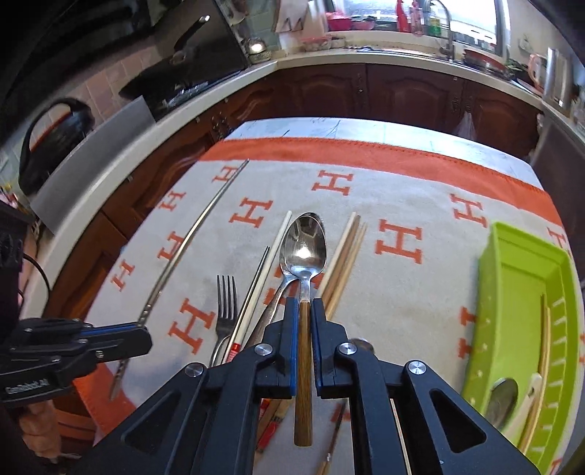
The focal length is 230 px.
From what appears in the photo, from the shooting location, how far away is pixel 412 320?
0.16m

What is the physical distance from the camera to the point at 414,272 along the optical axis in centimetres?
18.4

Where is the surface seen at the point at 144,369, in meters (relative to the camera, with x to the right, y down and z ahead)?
(-0.166, 0.124, 0.168)

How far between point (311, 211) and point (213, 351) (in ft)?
0.58

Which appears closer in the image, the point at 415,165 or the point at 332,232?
the point at 332,232

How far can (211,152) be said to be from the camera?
40.5 centimetres

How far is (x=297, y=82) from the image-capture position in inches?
28.39

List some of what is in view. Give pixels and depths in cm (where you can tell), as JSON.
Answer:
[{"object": "wooden-handled spoon", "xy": [305, 277]}, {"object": "fork", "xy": [226, 307], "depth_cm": 19.7}, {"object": "green tray", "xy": [519, 314]}]

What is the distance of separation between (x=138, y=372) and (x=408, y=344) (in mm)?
265

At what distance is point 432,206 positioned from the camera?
0.22 m

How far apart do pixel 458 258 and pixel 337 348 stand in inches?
6.88

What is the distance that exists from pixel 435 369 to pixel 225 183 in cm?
34.7

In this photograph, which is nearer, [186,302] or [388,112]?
[186,302]

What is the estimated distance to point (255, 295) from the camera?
200mm

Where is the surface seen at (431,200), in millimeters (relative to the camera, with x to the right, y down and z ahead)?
(151, -59, 227)

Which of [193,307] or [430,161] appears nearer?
[193,307]

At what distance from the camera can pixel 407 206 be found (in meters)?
0.23

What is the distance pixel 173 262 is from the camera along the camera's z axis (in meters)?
0.24
